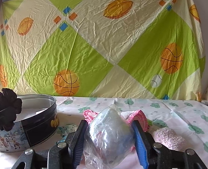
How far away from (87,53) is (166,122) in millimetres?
438

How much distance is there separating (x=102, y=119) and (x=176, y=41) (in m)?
0.590

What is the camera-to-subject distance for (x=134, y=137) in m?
0.095

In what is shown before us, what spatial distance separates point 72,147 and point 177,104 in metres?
0.535

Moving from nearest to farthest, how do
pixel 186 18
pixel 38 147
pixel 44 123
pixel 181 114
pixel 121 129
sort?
pixel 121 129 < pixel 38 147 < pixel 44 123 < pixel 181 114 < pixel 186 18

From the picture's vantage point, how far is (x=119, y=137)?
8.9 cm

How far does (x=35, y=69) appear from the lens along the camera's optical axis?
0.571 metres

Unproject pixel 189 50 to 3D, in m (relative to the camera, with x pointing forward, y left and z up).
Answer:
(0.472, -0.446, 0.193)

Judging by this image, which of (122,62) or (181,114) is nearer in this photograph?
(181,114)

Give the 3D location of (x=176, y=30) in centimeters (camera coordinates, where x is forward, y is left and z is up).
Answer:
(47.1, -37.4, 29.5)

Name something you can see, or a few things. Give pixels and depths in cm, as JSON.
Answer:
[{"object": "plastic bag", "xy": [110, 133], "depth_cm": 9.2}]

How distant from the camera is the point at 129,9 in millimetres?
477

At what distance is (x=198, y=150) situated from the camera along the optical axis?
154 mm

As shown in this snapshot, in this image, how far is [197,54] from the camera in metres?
0.449

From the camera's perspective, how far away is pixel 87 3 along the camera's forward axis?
1.601 ft

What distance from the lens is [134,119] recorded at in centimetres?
20.3

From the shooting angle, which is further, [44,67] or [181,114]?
[44,67]

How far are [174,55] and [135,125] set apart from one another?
55.2 cm
